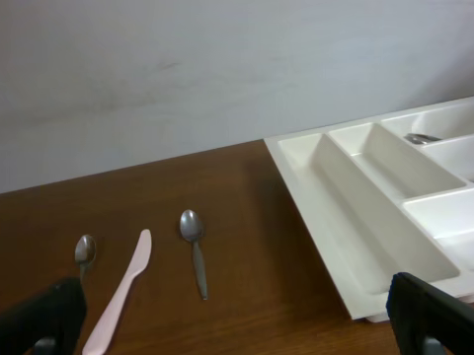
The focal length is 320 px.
Q: Is the metal spoon at (191, 225) leftward or rightward of the gripper?
A: right
B: left
A: B
Q: Is the metal spoon at (191, 225) beyond where the jaws end up after a 10 centimetres advance along their pointing direction?
A: No
B: Yes
A: B
